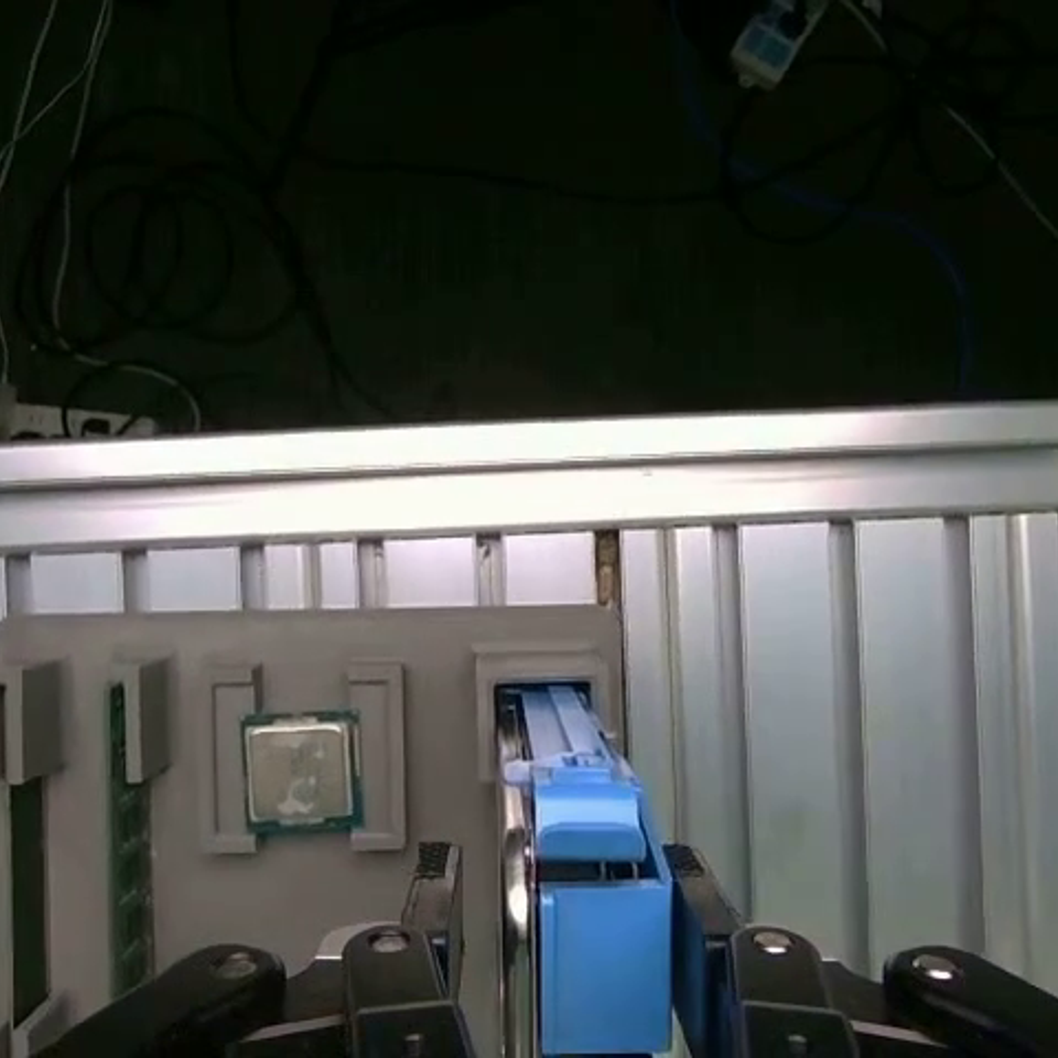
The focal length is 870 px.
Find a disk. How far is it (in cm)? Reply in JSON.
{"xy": [587, 827], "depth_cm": 13.3}
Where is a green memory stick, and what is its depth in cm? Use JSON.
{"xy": [131, 849], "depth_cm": 26.8}
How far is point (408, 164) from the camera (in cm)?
113.5
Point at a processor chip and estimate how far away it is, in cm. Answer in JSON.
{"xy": [303, 772], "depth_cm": 27.2}
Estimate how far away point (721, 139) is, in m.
1.140
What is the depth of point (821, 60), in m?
1.137
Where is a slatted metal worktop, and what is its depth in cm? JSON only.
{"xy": [904, 728], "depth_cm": 29.7}
